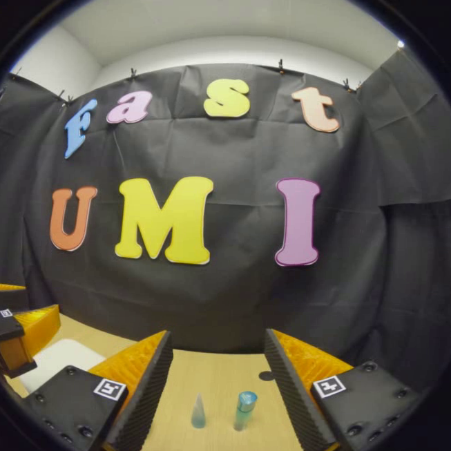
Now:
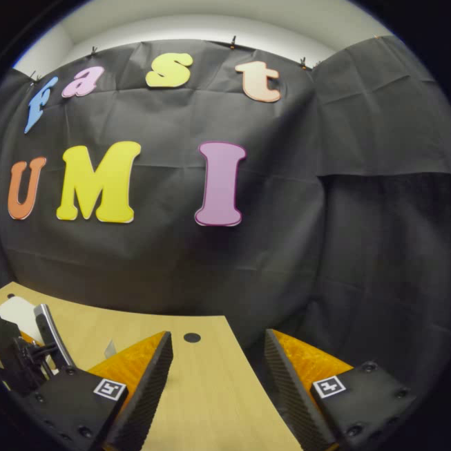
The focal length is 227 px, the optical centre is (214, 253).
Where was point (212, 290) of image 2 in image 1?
[286, 328]
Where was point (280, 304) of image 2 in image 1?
[347, 336]
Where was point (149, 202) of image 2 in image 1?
[226, 243]
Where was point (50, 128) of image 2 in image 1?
[98, 155]
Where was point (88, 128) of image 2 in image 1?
[147, 159]
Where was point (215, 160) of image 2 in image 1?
[292, 198]
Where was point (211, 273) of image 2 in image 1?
[287, 312]
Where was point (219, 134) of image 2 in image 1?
[292, 169]
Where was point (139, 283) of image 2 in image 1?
[212, 323]
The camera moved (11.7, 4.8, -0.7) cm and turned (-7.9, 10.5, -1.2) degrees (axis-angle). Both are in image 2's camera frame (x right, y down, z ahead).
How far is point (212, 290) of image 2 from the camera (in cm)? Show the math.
Match in image 1: (286, 328)
Lens distortion: too large to triangulate
Depth by eye ≈ 81.4 cm
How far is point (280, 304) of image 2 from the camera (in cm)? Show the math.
Match in image 1: (347, 336)
Lens distortion: too large to triangulate
Depth by eye ≈ 87.7 cm
